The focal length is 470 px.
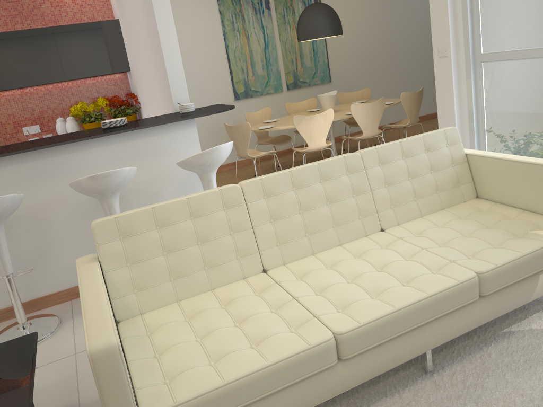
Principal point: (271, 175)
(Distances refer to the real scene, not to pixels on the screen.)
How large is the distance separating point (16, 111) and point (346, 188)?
501 centimetres

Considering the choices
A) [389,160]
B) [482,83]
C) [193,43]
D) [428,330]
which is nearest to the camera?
[428,330]

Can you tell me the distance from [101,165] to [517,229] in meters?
2.85

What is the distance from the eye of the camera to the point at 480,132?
4.88 metres

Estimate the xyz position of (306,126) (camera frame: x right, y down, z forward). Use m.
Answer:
(0.40, -0.56, 5.34)

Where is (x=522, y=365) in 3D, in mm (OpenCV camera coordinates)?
(1154, 874, 2162)

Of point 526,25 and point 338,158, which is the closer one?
point 338,158

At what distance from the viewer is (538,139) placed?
4.31 metres

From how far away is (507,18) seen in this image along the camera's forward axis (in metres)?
4.30

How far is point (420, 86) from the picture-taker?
28.2ft

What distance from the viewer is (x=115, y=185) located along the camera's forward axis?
313 cm

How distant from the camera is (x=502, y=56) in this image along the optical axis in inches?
174

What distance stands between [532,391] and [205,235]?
1640 millimetres

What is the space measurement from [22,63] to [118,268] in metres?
4.44

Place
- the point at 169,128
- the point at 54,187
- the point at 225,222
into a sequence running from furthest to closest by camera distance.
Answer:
1. the point at 169,128
2. the point at 54,187
3. the point at 225,222

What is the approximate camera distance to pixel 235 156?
7340mm

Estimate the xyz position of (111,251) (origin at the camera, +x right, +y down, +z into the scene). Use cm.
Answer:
(-77, 37, 227)

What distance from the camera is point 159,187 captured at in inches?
149

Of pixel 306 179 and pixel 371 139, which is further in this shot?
pixel 371 139

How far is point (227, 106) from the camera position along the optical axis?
4094 mm

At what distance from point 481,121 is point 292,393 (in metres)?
3.90

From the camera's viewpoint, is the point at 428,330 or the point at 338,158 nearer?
the point at 428,330

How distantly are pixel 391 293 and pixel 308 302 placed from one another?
38 cm
